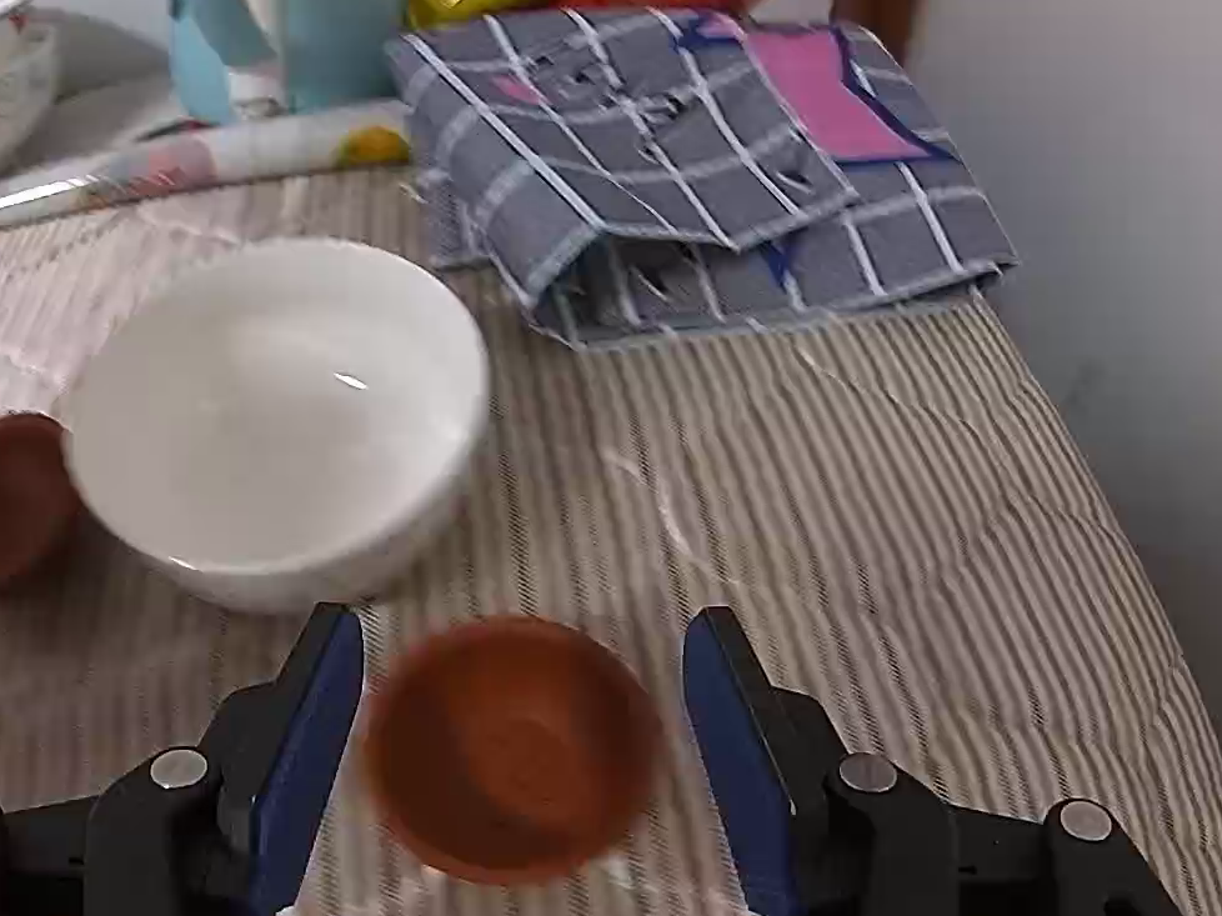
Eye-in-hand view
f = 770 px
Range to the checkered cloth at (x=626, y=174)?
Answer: Roughly 31 centimetres
